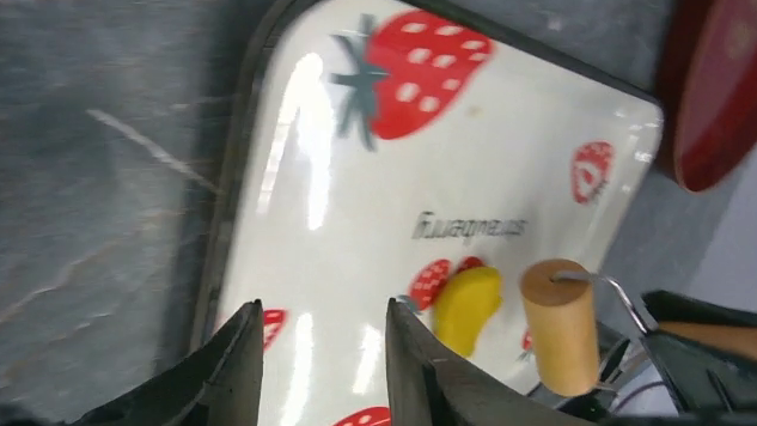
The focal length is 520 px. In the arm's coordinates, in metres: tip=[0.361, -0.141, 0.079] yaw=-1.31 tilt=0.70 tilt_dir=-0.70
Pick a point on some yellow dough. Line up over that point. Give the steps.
Yellow dough: pixel (466, 304)
Spot straight below the gripper: (232, 231)
Error right in the image ≈ 0.152 m
Error up in the image ≈ -0.097 m
Image right, in the arm's axes = (cos(yaw), sin(yaw)) = (cos(-1.31), sin(-1.31)) = (0.258, -0.966)
Image up, in the arm's axes = (-sin(yaw), cos(yaw)) = (0.966, 0.258)
Move = error right * image right + error up * image up = 0.152 * (0.258, -0.966) + (-0.097) * (0.966, 0.258) = (-0.054, -0.172) m
New position = tip + move = (0.361, -0.141) + (-0.054, -0.172) = (0.307, -0.313) m
Length of the move = sqrt((-0.054)^2 + (-0.172)^2) = 0.180 m
Lined up to begin with (within 0.02 m)? 0.180 >= 0.02, so no
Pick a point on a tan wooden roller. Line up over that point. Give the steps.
Tan wooden roller: pixel (557, 302)
Spot straight below the gripper: (232, 231)
Error right in the image ≈ 0.180 m
Error up in the image ≈ -0.083 m
Image right, in the arm's axes = (cos(yaw), sin(yaw)) = (cos(-1.31), sin(-1.31)) = (0.258, -0.966)
Image up, in the arm's axes = (-sin(yaw), cos(yaw)) = (0.966, 0.258)
Move = error right * image right + error up * image up = 0.180 * (0.258, -0.966) + (-0.083) * (0.966, 0.258) = (-0.034, -0.195) m
New position = tip + move = (0.361, -0.141) + (-0.034, -0.195) = (0.327, -0.336) m
Length of the move = sqrt((-0.034)^2 + (-0.195)^2) = 0.198 m
Lined up to begin with (within 0.02 m)? 0.198 >= 0.02, so no
